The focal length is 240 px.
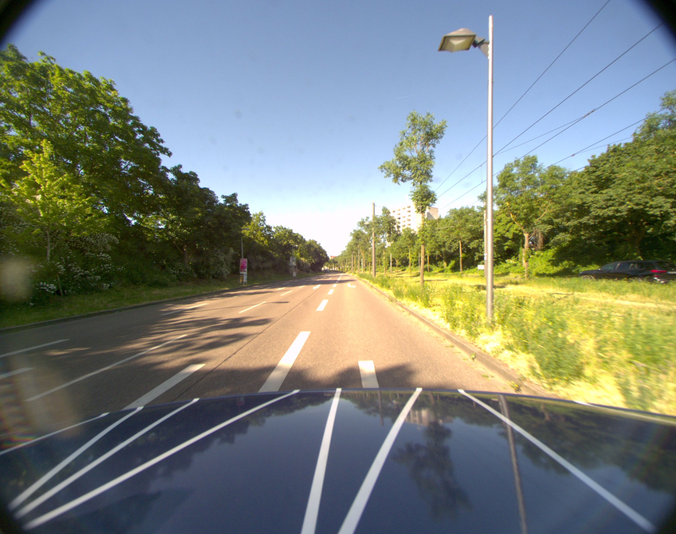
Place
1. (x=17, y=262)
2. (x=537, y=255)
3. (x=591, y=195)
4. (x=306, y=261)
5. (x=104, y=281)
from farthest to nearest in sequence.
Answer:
(x=306, y=261) > (x=537, y=255) > (x=591, y=195) > (x=104, y=281) > (x=17, y=262)

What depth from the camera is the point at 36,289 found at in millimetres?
9827

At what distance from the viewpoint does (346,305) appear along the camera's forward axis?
10752mm

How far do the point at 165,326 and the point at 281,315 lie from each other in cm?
368

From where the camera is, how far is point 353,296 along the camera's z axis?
13618mm

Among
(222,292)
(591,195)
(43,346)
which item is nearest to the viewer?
(43,346)

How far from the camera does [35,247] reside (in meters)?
11.4

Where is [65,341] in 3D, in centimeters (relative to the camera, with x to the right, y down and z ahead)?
(-733, 193, 636)

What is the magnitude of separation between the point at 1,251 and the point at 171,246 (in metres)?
13.4

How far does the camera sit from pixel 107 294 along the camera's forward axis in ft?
44.1

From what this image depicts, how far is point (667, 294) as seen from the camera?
9.42 m

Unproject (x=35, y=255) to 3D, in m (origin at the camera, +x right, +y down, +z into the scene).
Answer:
(-14.63, -0.67, 11.44)

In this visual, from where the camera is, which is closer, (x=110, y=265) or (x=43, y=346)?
(x=43, y=346)

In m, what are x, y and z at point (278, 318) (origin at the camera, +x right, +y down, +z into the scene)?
(-2.11, 1.71, 8.27)

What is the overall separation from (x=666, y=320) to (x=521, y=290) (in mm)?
7687

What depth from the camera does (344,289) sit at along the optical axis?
1816 cm

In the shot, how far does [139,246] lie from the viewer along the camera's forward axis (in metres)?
21.9

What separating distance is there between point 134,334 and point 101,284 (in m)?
10.3

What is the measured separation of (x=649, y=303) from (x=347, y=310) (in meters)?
10.4

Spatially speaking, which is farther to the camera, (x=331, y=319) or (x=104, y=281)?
(x=104, y=281)

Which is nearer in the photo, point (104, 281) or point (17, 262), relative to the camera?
point (17, 262)

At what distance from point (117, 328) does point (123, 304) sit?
17.4 ft

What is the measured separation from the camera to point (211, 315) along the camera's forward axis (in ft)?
30.2
